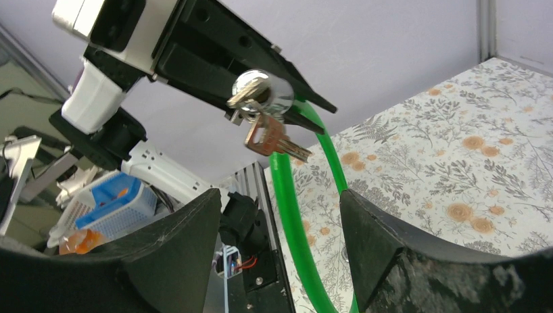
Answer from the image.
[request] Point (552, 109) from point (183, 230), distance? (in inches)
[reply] About 30.5 inches, straight-line.
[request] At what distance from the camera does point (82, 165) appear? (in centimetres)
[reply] Around 132.8 centimetres.
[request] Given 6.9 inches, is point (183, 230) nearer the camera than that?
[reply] yes
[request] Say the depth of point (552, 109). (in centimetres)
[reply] Looks like 57.9 centimetres.
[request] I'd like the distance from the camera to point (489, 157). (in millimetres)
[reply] Maybe 561 millimetres.
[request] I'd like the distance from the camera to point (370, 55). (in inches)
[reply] Approximately 30.5 inches.
